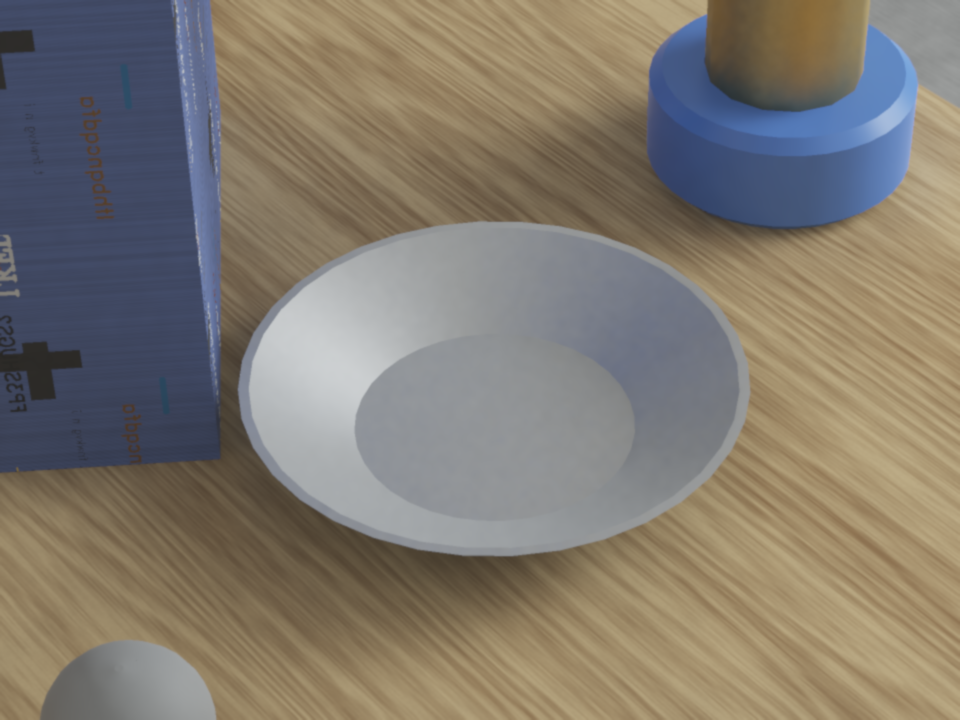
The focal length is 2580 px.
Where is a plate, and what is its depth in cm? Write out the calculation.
Location: (494, 388)
Edges: (238, 389), (749, 389)
Size in pixels = 749 - 238 = 511 px
Real size: about 14.3 cm
Depth = focal length * real size / size in pixels = 2580 * 14.3 / 511 = 72.2 cm
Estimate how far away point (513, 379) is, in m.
0.75
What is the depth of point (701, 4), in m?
0.91
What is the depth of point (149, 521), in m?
0.71
